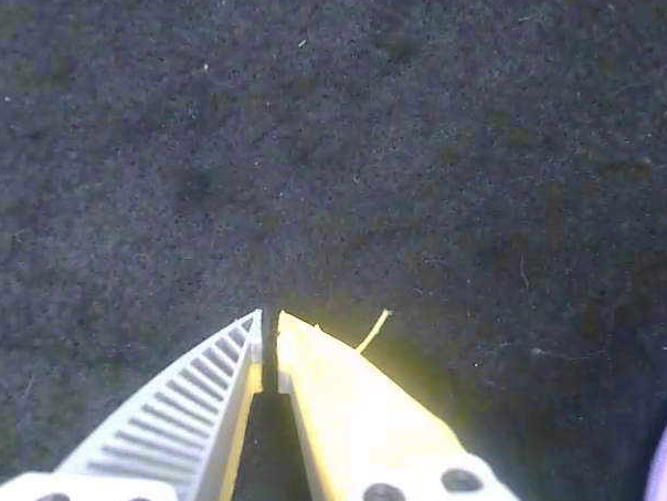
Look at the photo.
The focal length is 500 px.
The camera depth at the black table at (311, 118) is 0.153 meters.
The camera is separated from the point at (38, 413) by 0.143 meters.
As the crow flies, the black table at (311, 118) to the point at (102, 366) is 0.096 meters.
distance from the point at (361, 77) to the point at (385, 241) is roughly 0.051 meters
Going straight from the point at (38, 413) to the point at (310, 155) covers 0.109 meters.
The camera depth at the point at (475, 114) is 0.153 meters.
